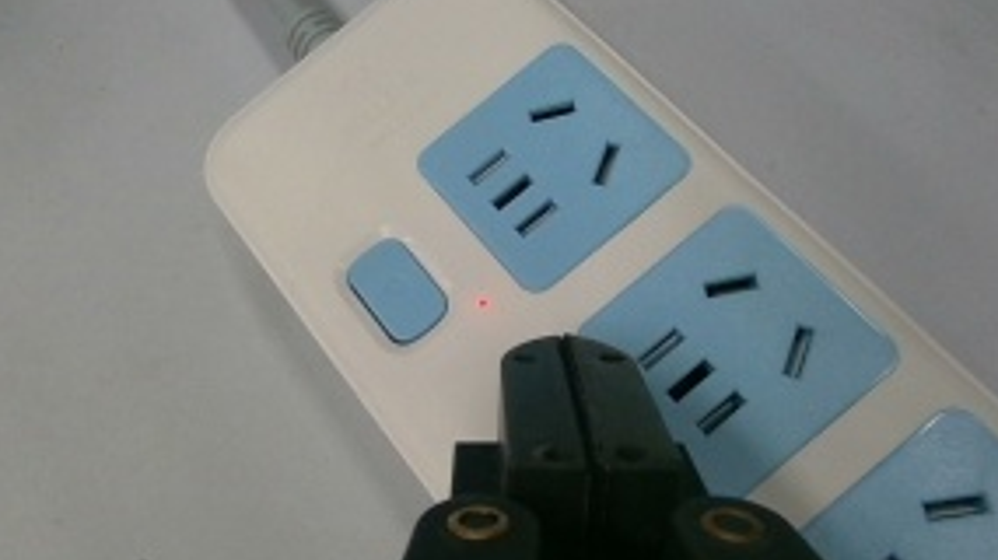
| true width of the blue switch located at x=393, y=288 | 1.2 cm |
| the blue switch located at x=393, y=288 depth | 12.6 cm |
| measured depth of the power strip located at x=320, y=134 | 13.7 cm |
